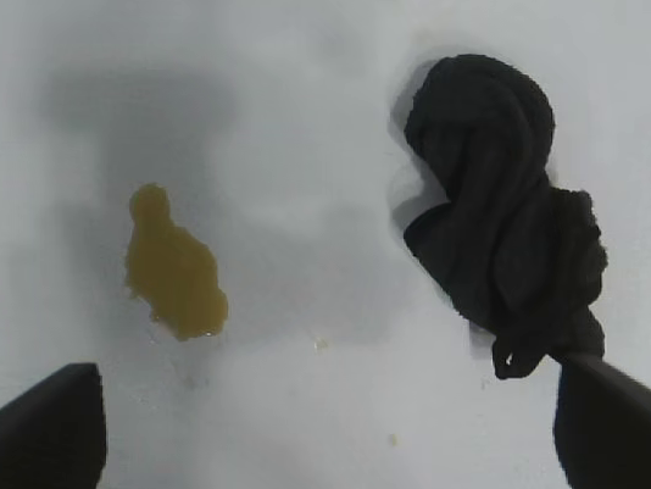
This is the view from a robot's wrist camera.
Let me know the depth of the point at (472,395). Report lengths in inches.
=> 10.4 in
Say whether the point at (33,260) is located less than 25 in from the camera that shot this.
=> yes
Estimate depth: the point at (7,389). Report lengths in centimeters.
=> 31.2 cm
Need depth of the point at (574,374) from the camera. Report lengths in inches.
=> 4.4 in
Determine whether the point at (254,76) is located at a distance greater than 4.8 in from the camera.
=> yes
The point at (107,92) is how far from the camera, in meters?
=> 0.300 m
